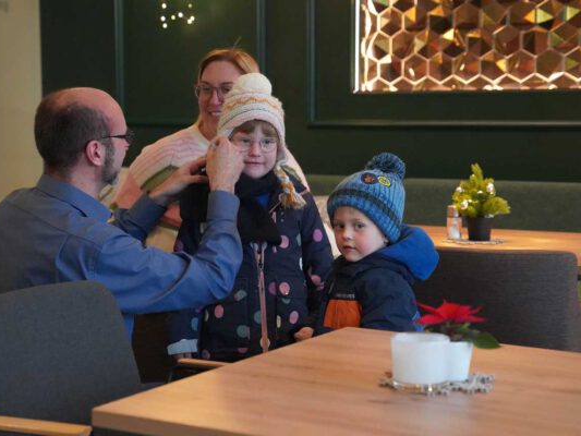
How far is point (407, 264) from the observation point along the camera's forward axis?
9.38ft

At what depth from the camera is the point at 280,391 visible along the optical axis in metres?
2.00

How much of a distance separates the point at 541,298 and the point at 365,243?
0.65 metres

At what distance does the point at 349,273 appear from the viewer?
287 centimetres

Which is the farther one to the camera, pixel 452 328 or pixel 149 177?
pixel 149 177

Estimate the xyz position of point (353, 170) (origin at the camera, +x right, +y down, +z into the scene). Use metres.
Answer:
(0.35, -0.27, 6.45)

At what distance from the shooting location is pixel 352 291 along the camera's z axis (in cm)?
286

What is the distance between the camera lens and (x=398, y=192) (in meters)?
2.96

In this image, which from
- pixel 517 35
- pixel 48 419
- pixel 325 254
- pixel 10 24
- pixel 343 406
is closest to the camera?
pixel 343 406

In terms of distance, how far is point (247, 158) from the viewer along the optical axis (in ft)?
10.4

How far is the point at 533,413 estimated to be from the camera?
1.85 metres

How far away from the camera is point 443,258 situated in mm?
3315

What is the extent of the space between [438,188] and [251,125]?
297 cm

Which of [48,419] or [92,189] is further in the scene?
[92,189]

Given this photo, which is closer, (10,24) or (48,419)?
(48,419)

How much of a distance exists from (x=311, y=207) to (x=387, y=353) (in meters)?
1.05

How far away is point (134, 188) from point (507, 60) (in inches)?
114

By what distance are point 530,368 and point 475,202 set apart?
7.17 ft

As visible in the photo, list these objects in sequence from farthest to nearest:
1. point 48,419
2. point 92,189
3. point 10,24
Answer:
point 10,24 > point 92,189 > point 48,419

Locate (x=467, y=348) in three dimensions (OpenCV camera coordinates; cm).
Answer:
(31, 23, 203)

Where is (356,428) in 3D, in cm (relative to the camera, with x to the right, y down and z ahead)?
(10, 32, 176)

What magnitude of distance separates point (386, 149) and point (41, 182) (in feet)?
12.5

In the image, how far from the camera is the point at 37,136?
2786 millimetres
